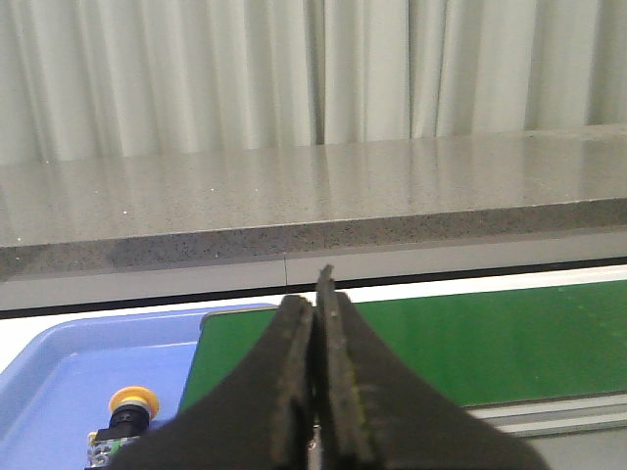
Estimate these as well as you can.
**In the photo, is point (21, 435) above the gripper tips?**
nope

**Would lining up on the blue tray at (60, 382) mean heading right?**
nope

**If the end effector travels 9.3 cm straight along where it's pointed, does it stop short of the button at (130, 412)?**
yep

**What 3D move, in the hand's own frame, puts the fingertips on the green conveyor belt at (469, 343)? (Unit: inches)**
4.8 to the right, 5.9 down and 8.5 forward

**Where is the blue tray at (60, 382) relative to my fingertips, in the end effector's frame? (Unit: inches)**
9.4 to the left, 9.5 down and 11.3 forward

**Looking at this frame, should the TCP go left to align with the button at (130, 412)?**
yep

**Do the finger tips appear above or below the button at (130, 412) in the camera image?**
above

